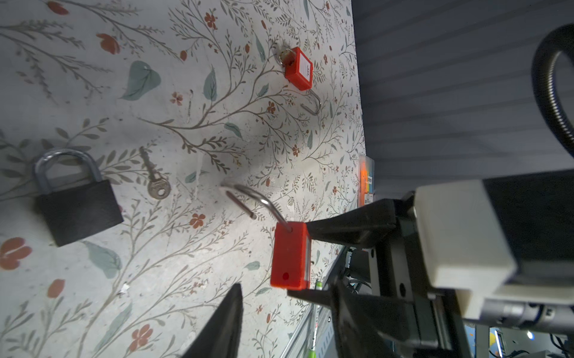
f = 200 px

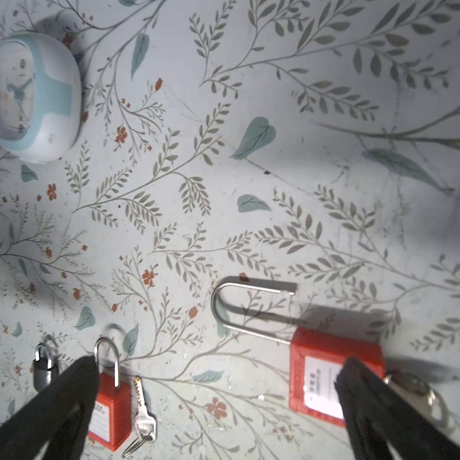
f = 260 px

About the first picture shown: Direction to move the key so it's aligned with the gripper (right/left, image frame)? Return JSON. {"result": "right"}
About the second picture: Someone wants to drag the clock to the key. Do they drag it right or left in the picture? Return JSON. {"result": "right"}
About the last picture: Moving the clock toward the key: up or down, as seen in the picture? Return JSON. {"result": "down"}
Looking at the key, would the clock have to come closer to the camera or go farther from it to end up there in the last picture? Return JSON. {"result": "closer"}
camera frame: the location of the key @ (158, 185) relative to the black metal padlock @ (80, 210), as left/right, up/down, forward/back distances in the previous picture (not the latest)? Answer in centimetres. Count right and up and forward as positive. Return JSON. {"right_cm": 1.8, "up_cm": 1.2, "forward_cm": 4.3}
